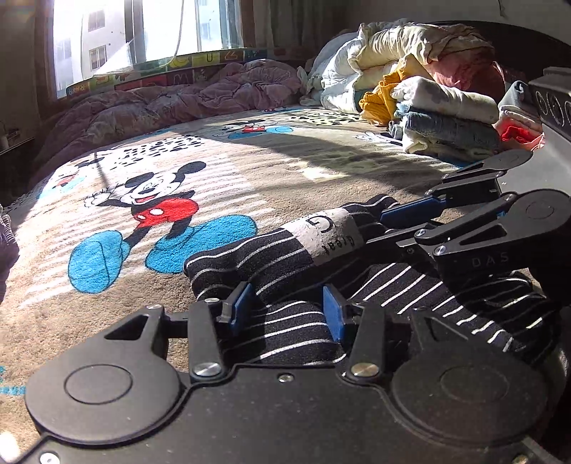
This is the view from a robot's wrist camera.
**Question:** depth of the bed at (249,171)
**Answer:** 417 millimeters

**Question:** Tell me which of pixel (173,358) and pixel (328,71) is more distant from the lens.
**Answer:** pixel (328,71)

**Question:** Given 110 millimeters, is the striped garment at (285,257) nearer the camera than that?
**Answer:** no

